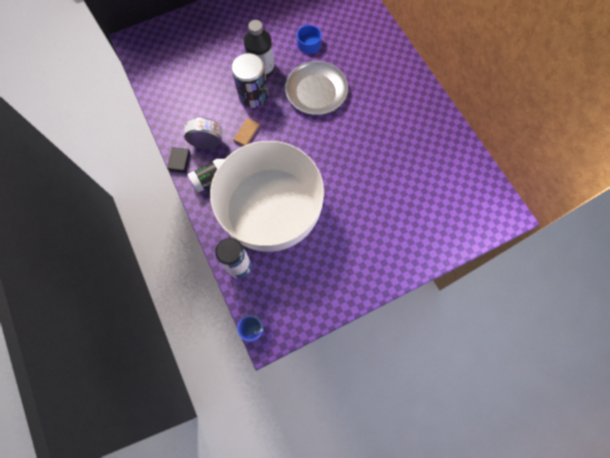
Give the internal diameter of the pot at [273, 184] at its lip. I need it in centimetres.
22.7cm
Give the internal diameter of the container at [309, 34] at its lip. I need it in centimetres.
5.8cm
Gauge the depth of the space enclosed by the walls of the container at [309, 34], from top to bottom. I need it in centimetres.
3.0cm
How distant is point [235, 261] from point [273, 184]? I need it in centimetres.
25.1cm
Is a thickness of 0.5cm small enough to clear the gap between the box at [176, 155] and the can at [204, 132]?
yes
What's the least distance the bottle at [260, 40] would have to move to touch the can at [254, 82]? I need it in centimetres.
1.4cm
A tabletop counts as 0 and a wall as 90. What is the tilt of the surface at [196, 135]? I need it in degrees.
88 deg
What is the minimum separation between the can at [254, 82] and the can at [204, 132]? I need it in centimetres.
9.5cm
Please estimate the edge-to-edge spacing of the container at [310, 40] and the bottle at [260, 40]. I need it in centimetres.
7.7cm
